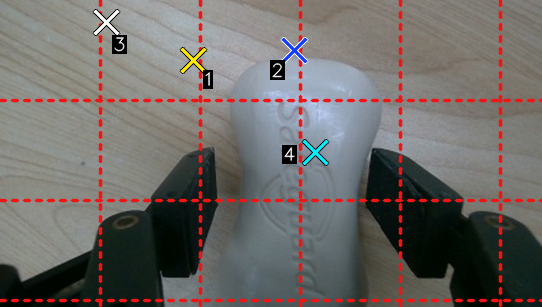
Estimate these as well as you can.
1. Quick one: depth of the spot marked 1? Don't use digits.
Twelve centimetres
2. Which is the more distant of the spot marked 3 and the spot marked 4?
The spot marked 3
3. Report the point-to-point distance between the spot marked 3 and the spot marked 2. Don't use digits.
Eight centimetres
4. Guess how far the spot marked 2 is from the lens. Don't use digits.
Eleven centimetres
